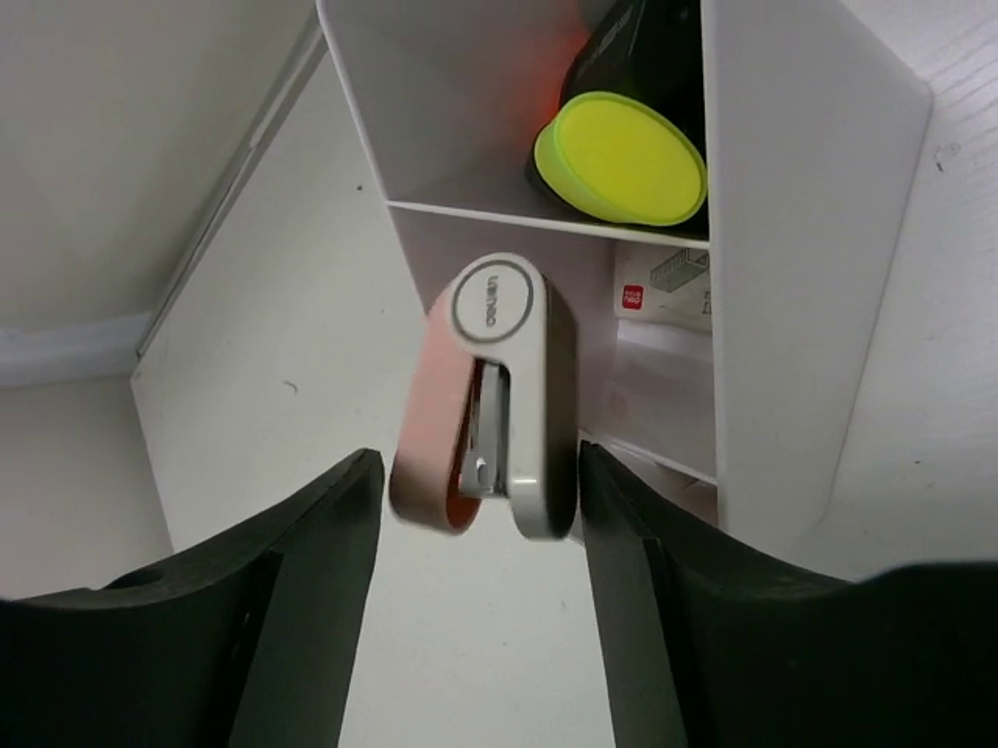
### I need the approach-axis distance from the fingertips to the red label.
3.3 inches

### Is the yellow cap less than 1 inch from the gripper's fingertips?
No

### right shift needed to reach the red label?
Yes

